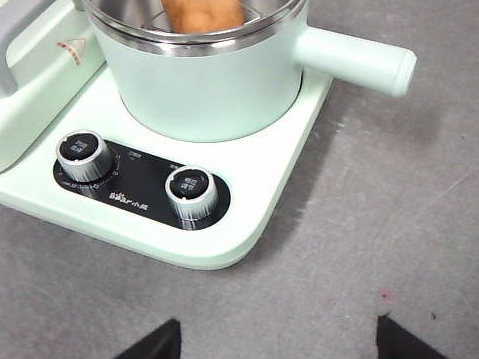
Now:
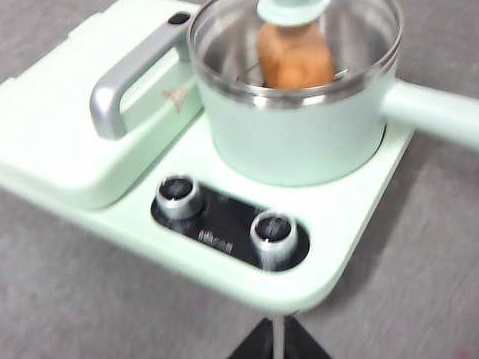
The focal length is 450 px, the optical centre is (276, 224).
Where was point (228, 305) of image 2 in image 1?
[151, 269]
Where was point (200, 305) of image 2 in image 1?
[120, 271]
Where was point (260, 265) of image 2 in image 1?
[179, 224]
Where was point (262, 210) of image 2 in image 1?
[177, 167]
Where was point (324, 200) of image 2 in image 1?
[243, 153]
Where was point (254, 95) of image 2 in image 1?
[158, 42]
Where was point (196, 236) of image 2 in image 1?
[107, 199]
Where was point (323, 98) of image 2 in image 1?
[234, 43]
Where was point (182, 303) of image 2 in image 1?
[100, 271]
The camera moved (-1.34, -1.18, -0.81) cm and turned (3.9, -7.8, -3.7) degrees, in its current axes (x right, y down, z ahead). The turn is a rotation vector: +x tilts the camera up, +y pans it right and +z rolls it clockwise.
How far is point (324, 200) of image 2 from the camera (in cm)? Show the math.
In image 1: (243, 153)
Lens distortion: small
With the camera's turn undone = (243, 153) rotated by (-3.9, 7.8, 3.7) degrees = (308, 184)
Parallax in x = 308 − 324 = -16 px
Pixels from centre = 308 − 276 = 32 px
Depth = (focal length × move right − pixels from centre × move ahead) / parallax = (450 × (-1.34) − 32 × (-0.81)) / (-16) = (-603 − (-25.92)) / (-16) = -577.08 / (-16) = 36.1 cm
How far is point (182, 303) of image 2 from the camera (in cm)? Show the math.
In image 1: (100, 271)
Lens distortion: small
With the camera's turn undone = (100, 271) rotated by (-3.9, 7.8, 3.7) degrees = (163, 290)
Parallax in x = 163 − 182 = -19 px
Pixels from centre = 163 − 276 = -113 px
Depth = (focal length × move right − pixels from centre × move ahead) / parallax = (450 × (-1.34) − (-113) × (-0.81)) / (-19) = (-603 − 91.53) / (-19) = -694.53 / (-19) = 36.6 cm
